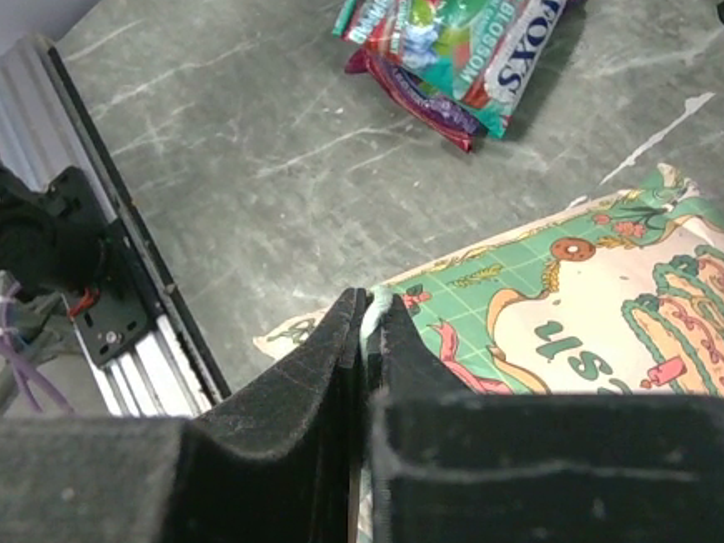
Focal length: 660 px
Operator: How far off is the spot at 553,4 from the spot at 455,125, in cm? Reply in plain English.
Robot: The estimated distance from the spot at 553,4 to the spot at 455,125 is 11.3 cm.
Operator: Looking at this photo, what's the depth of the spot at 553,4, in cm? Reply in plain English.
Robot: The depth of the spot at 553,4 is 45.5 cm.
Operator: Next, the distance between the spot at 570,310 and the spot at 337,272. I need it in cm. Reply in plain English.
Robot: The distance of the spot at 570,310 from the spot at 337,272 is about 28.6 cm.
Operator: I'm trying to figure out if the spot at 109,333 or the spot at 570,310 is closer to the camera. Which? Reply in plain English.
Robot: Of the spot at 570,310 and the spot at 109,333, the one nearer the lens is the spot at 570,310.
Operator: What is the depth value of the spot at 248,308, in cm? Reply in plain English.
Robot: The spot at 248,308 appears at a camera distance of 56.0 cm.
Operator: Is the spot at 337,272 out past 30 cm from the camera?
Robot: yes
